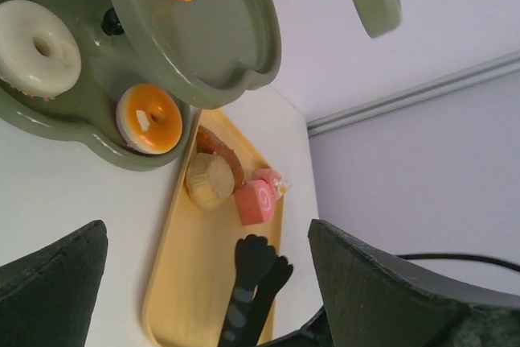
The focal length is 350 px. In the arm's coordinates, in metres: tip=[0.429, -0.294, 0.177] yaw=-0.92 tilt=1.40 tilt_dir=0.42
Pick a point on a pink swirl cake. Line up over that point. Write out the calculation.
Pink swirl cake: pixel (255, 203)
Where the gripper would land: (23, 267)
Gap right in the picture ≈ 0.261 m
Gap up in the picture ≈ 0.117 m
Picture right, in the arm's axes = (cos(yaw), sin(yaw)) = (cos(-0.92), sin(-0.92)) = (0.606, -0.796)
Picture up, in the arm's axes = (-sin(yaw), cos(yaw)) = (0.796, 0.606)
Move = gap right · picture right + gap up · picture up = 0.261 · (0.606, -0.796) + 0.117 · (0.796, 0.606) = (0.251, -0.137) m
Target = tip + move = (0.429, -0.294) + (0.251, -0.137) = (0.680, -0.431) m
Distance to move = √(0.251² + (-0.137)²) = 0.286 m
Lined up before moving (within 0.02 m)? 0.286 ≥ 0.02, so no
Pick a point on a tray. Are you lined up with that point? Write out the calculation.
Tray: pixel (190, 315)
Where the gripper would land: (23, 267)
Gap right in the picture ≈ 0.177 m
Gap up in the picture ≈ -0.024 m
Picture right, in the arm's axes = (cos(yaw), sin(yaw)) = (cos(-0.92), sin(-0.92)) = (0.606, -0.796)
Picture up, in the arm's axes = (-sin(yaw), cos(yaw)) = (0.796, 0.606)
Move = gap right · picture right + gap up · picture up = 0.177 · (0.606, -0.796) + (-0.024) · (0.796, 0.606) = (0.088, -0.155) m
Target = tip + move = (0.429, -0.294) + (0.088, -0.155) = (0.517, -0.449) m
Distance to move = √(0.088² + (-0.155)²) = 0.178 m
Lined up (within 0.02 m)? 0.178 ≥ 0.02, so no
